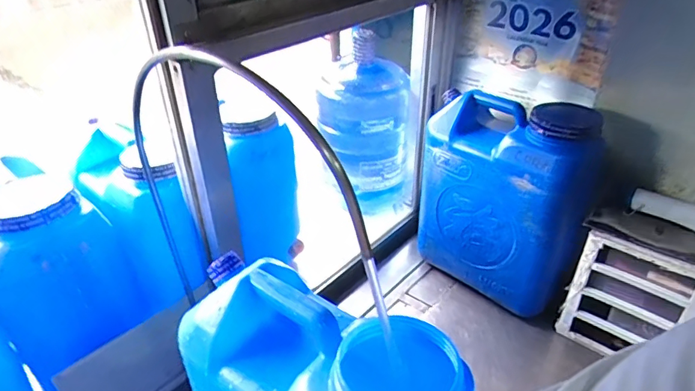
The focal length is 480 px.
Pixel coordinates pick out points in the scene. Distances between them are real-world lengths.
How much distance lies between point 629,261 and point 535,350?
0.27 meters

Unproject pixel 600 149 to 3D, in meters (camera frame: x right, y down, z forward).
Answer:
(0.470, -0.085, 0.890)

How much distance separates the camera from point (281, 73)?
1.28 meters

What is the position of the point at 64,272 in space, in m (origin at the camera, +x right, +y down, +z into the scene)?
(-0.422, 0.114, 0.714)

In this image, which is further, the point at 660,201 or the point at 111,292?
the point at 660,201

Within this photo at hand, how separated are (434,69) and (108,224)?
28.55 inches

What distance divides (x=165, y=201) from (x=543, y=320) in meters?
0.81

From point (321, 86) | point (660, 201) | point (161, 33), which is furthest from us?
point (321, 86)

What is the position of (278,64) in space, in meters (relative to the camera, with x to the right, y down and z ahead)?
(-0.182, -0.345, 1.260)

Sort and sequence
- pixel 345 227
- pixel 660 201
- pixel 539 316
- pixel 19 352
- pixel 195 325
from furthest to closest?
1. pixel 345 227
2. pixel 539 316
3. pixel 660 201
4. pixel 19 352
5. pixel 195 325

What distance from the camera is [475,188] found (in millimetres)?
977

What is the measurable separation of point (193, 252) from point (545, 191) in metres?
0.64

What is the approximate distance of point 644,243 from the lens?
86.9 cm

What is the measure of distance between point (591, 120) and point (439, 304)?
497 millimetres

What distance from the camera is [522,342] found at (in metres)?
1.02

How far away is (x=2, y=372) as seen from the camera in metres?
0.73

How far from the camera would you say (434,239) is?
1.11 m

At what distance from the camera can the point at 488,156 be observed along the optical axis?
946mm

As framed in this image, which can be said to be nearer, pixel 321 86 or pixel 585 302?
pixel 585 302

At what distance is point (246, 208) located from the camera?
1095 mm

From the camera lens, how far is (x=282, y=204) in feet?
3.64

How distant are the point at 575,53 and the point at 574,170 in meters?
0.27
